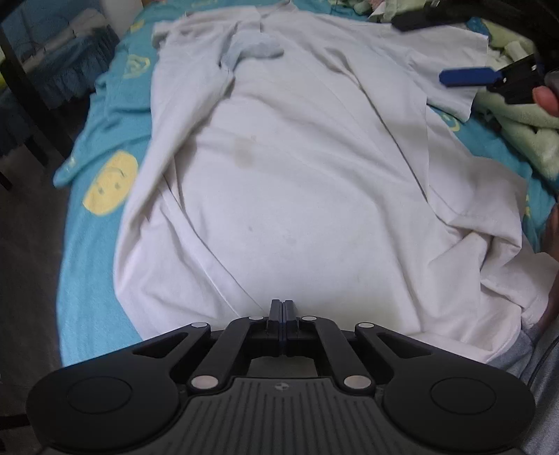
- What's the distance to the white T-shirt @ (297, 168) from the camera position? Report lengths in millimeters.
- 210 millimeters
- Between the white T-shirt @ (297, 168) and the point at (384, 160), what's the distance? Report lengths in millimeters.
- 79 millimeters
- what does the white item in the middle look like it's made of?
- soft woven or knit fabric
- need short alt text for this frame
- A crumpled white garment lies on a teal, yellow-spotted cloth in front of a black gripper.
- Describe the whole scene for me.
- A rumpled white garment, which looks like a long-sleeved shirt, is spread over a teal cloth with yellow spots. The camera's own black gripper is along the bottom edge, and another dark gripper-like tool reaches in at the top right with part of a hand beside it. There is a dark floor on the left and some pale green fabric at the upper right.
